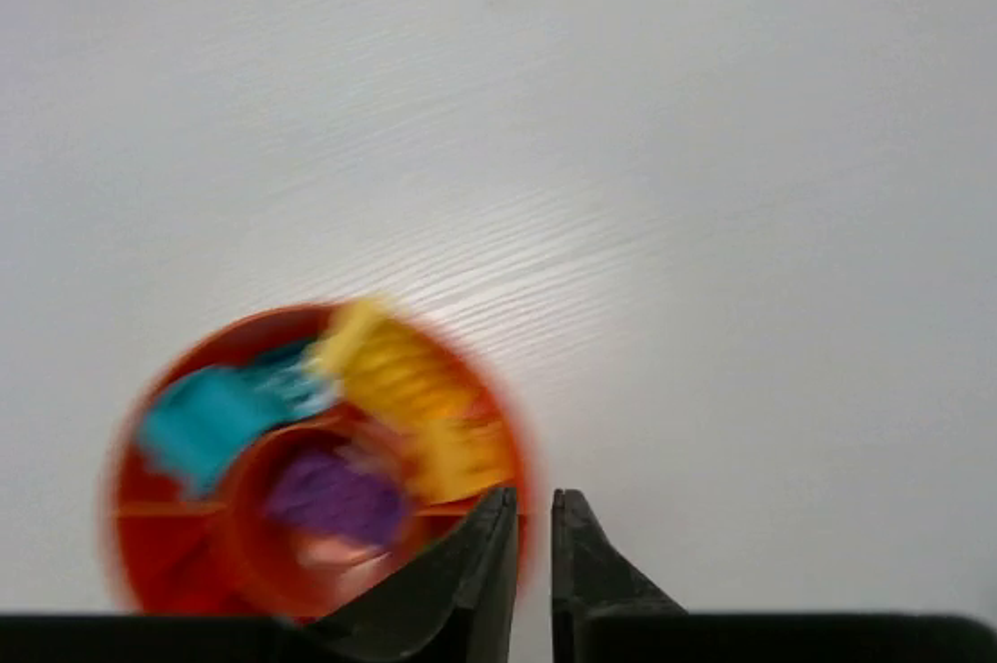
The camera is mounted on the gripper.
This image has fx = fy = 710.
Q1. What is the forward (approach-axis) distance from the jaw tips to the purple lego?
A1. 0.062 m

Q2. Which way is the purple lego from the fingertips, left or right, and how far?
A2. left 0.082 m

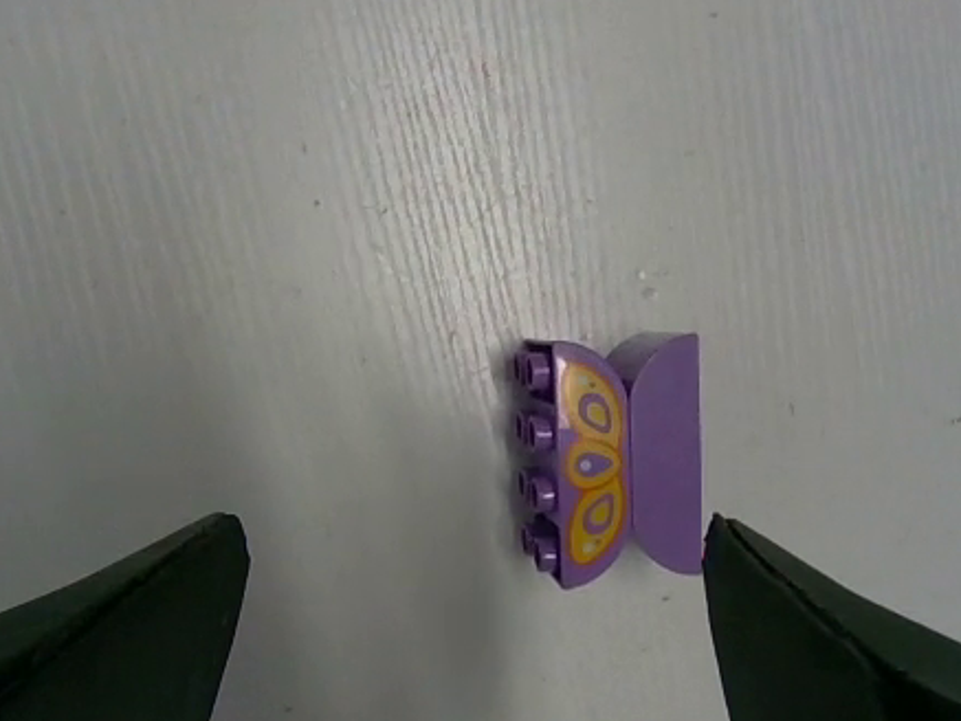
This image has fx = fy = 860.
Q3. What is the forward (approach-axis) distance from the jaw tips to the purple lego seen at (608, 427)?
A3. 0.058 m

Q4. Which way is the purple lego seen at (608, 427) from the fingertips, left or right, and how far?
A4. right 0.031 m

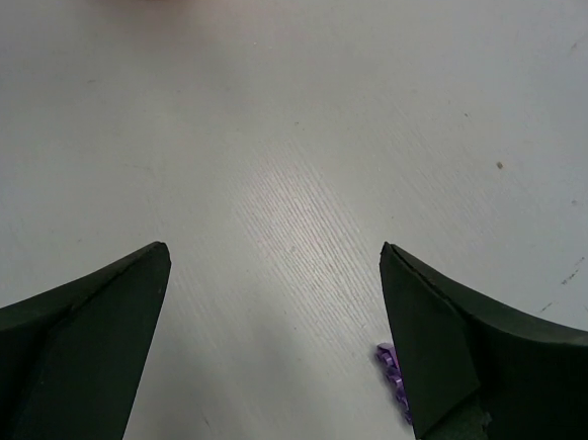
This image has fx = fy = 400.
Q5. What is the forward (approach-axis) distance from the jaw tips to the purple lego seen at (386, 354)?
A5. 0.024 m

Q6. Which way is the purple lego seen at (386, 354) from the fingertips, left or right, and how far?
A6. right 0.079 m

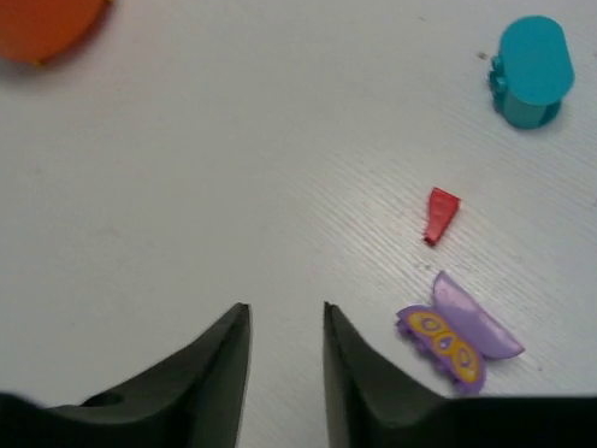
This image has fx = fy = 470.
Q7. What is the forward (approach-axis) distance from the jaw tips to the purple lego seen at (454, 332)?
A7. 0.059 m

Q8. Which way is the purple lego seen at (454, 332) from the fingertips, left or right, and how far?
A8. right 0.091 m

